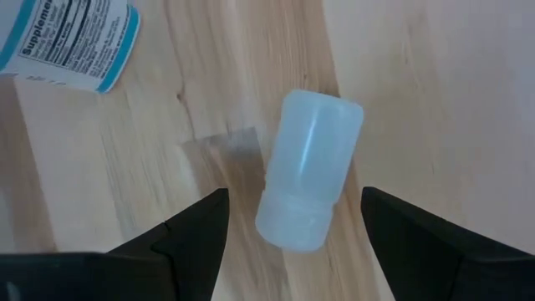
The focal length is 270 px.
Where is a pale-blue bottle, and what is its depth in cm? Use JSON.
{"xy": [309, 170], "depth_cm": 10.8}
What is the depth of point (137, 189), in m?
0.149
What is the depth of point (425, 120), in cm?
12.5
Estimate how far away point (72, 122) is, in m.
0.152
